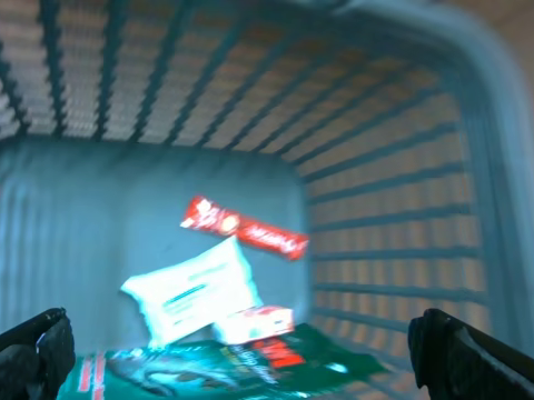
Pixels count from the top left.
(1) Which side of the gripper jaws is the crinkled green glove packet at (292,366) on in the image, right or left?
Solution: right
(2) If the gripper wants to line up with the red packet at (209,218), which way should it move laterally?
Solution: left
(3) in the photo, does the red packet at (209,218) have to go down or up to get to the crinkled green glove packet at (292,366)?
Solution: down
